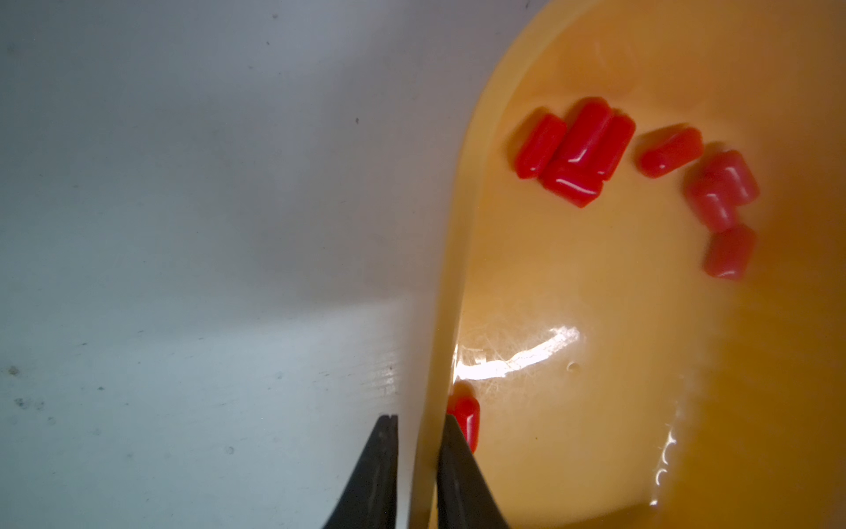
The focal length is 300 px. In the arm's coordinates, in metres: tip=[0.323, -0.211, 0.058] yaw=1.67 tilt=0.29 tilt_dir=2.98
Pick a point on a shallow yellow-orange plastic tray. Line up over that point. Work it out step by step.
Shallow yellow-orange plastic tray: pixel (656, 381)
Spot straight below the gripper: (418, 428)
Offset right in the image ~ 0.124 m
Offset up in the image ~ -0.016 m (as if seen from straight overhead; perspective puts the point's pixel above the landing spot)
Image right, in the arm's axes = (cos(yaw), sin(yaw)) = (cos(1.67), sin(1.67)) = (-0.099, 0.995)
Image up, in the arm's axes = (-sin(yaw), cos(yaw)) = (-0.995, -0.099)
Move = offset right * image right + offset up * image up = 0.124 * (-0.099, 0.995) + (-0.016) * (-0.995, -0.099) = (0.004, 0.125) m
New position = tip + move = (0.323, -0.211) + (0.004, 0.125) = (0.327, -0.086) m
Length of the move = sqrt(0.004**2 + 0.125**2) = 0.125 m
Lined up to begin with (within 0.02 m)? 0.125 >= 0.02, so no
